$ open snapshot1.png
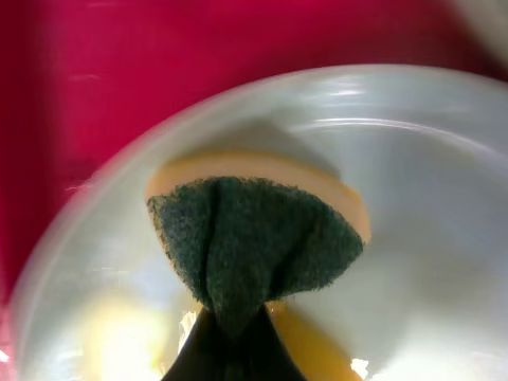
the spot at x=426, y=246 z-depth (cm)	10.4
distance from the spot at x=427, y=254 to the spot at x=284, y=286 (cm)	4.5
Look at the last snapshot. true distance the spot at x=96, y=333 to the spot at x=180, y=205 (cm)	4.8
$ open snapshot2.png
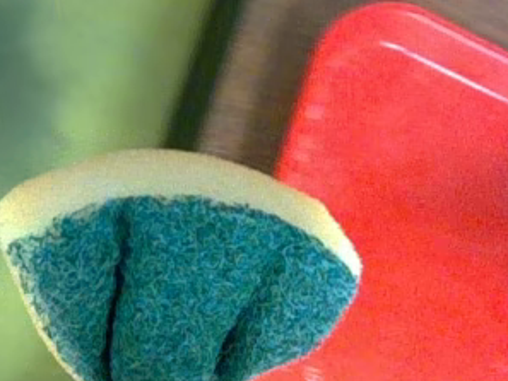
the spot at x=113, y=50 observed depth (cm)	23.7
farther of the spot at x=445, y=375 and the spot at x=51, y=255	spot at x=445, y=375
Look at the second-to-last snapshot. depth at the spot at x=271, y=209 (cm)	9.4
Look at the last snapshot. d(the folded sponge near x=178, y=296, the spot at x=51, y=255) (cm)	1.8
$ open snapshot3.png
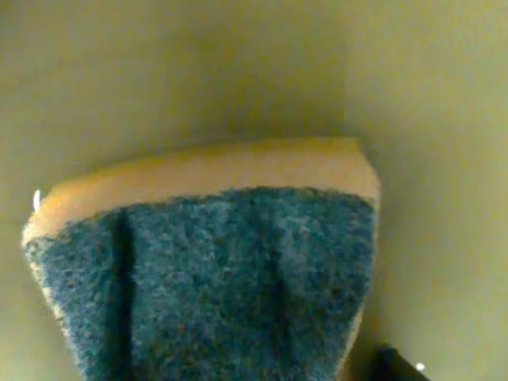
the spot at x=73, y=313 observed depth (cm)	6.7
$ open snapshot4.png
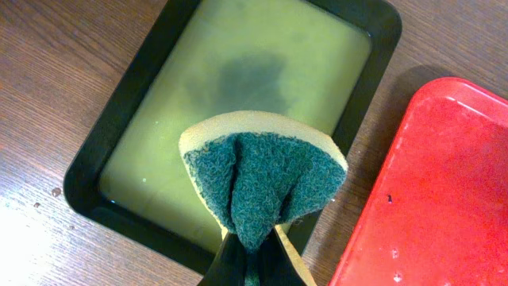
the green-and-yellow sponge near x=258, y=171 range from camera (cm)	7.3
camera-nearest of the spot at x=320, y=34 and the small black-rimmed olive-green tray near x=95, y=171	small black-rimmed olive-green tray near x=95, y=171
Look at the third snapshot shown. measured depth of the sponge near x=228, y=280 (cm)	6.7
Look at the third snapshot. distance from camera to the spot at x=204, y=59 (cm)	7.8
